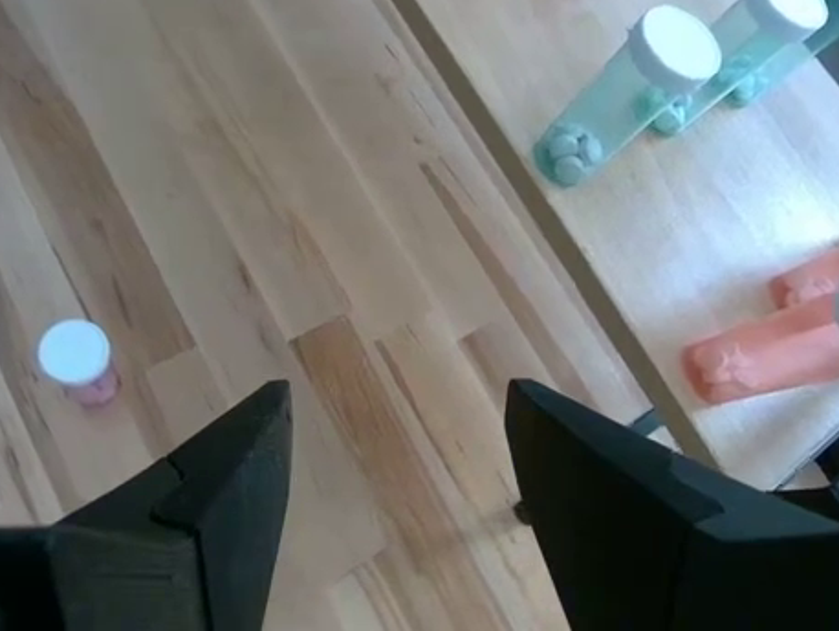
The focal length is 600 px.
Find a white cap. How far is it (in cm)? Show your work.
Position in the image: (673, 44)
Edge pixels: (641, 17), (705, 81)
Size in pixels = √((705 − 641)² + (81 − 17)²) = 91 px
True size ≈ 2.5 cm
Distance from the camera = focal length × true size / size in pixels = 600 × 2.5 / 91 = 16.5 cm
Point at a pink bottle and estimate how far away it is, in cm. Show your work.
Position in the image: (74, 343)
Edge pixels: (61, 382), (105, 338)
Size in pixels = √((105 − 61)² + (382 − 338)²) = 62 px
True size ≈ 2.4 cm
Distance from the camera = focal length × true size / size in pixels = 600 × 2.4 / 62 = 23.2 cm
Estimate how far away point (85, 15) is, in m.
0.36
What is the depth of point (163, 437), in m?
0.29
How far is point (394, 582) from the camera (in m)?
0.30
